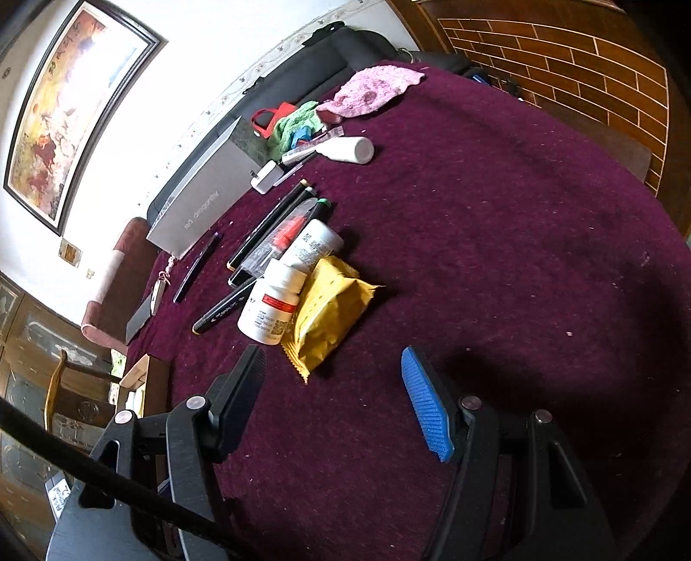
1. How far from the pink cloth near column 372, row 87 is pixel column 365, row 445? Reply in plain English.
Around 40.1 cm.
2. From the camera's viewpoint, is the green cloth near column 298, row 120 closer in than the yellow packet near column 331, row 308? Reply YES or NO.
NO
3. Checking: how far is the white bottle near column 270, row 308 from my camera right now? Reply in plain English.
Depth: 17.1 cm.
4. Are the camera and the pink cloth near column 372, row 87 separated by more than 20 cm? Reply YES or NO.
YES
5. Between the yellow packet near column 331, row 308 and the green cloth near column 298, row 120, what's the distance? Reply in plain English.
~42.2 cm
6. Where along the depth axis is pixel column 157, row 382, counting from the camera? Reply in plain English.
The depth is 29.6 cm.
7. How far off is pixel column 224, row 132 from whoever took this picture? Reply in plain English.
Depth: 48.6 cm.
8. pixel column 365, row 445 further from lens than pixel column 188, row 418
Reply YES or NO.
YES
